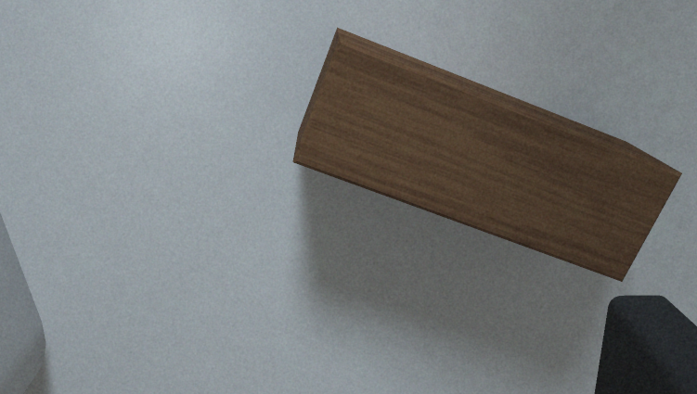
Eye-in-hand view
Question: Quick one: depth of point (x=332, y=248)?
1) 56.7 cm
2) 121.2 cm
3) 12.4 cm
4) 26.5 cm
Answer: 4)

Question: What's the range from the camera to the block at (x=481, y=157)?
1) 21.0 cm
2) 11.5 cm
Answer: 1)

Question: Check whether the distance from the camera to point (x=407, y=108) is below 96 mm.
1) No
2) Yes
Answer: 1)

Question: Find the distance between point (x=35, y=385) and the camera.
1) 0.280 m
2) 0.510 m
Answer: 1)

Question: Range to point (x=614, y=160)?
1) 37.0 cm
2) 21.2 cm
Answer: 2)

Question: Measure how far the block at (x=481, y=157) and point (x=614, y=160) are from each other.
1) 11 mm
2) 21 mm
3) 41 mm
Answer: 3)

